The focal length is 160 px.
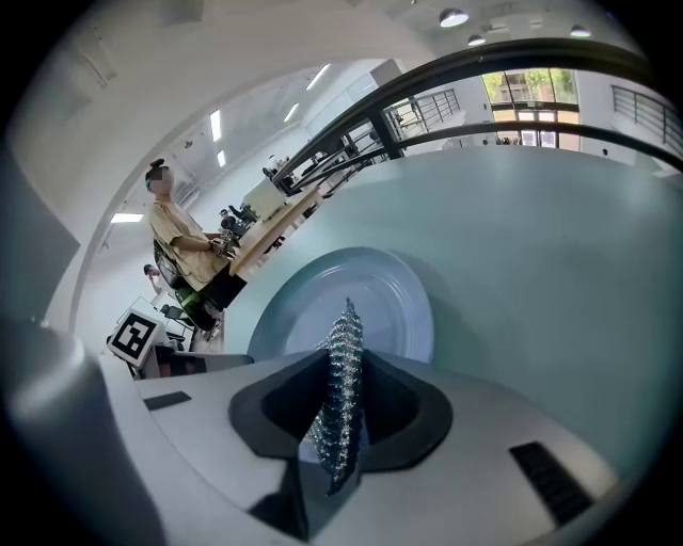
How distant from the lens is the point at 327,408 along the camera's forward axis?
0.079 metres

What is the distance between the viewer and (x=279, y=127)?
13.825ft

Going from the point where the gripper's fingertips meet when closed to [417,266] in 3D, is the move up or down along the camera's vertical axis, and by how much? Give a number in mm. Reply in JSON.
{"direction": "up", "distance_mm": 61}

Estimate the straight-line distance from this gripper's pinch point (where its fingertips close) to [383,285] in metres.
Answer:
0.104

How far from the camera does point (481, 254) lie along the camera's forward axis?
149 millimetres

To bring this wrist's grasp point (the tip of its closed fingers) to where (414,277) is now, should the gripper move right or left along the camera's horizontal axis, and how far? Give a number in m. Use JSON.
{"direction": "right", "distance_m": 0.074}

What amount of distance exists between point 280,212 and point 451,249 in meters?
1.245

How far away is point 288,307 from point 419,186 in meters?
0.368

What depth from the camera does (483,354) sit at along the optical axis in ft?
0.317

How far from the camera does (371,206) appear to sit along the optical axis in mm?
367

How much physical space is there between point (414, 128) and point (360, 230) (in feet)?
15.312

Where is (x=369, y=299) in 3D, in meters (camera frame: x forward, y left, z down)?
(0.192, -0.032, 0.033)

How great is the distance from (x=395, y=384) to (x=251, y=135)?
22.029ft

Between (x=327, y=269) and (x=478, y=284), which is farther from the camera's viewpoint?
(x=327, y=269)

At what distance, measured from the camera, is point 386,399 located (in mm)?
66

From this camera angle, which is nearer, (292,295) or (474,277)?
(474,277)

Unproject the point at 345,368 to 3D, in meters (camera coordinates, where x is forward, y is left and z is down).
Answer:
(0.089, -0.001, 0.058)

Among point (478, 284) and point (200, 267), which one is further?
point (200, 267)

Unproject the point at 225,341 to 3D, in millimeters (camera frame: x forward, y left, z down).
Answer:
(350, 309, 184)

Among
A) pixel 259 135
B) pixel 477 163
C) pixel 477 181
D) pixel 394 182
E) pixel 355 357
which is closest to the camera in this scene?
pixel 355 357

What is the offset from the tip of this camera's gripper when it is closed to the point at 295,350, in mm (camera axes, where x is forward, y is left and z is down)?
(102, 61, 57)

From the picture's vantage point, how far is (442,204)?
0.781ft

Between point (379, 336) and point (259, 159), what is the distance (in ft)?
21.170

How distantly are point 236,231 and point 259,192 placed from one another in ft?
3.943

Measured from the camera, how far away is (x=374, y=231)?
11.58 inches

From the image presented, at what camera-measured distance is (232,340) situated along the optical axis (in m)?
0.334

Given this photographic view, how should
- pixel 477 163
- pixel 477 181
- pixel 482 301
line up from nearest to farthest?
pixel 482 301
pixel 477 181
pixel 477 163
